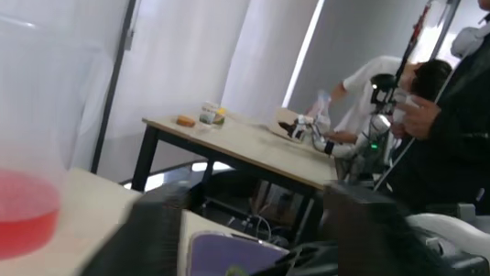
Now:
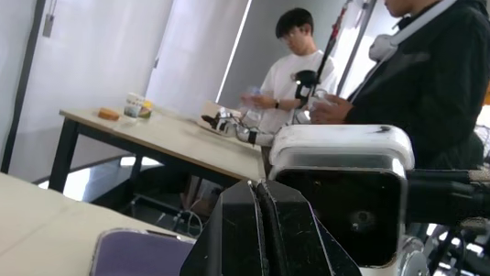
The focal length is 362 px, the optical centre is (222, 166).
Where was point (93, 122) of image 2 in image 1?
[172, 129]
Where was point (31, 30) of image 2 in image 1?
[119, 46]
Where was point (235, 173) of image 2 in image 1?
[308, 180]
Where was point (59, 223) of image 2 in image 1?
hidden
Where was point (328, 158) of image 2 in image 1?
moved
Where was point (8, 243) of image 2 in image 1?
hidden
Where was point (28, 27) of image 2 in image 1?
[117, 43]
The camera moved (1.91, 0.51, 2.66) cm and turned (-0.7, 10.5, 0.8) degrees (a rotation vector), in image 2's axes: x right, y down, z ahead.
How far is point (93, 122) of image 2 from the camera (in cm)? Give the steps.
Same point in image 1: (172, 129)
Lens distortion: small
With the camera's turn undone = (172, 129) rotated by (0.7, -10.5, -0.8) degrees = (101, 124)
Shift in x = 101 - 93 = 8 px, too small to triangulate
Depth by eye ≈ 126.6 cm
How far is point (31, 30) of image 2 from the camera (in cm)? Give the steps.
Same point in image 1: (119, 46)
Lens distortion: small
With the camera's turn undone = (119, 46) rotated by (0.7, -10.5, -0.8) degrees = (40, 34)
Shift in x = 40 - 31 = 9 px, too small to triangulate
Depth by eye ≈ 114.6 cm
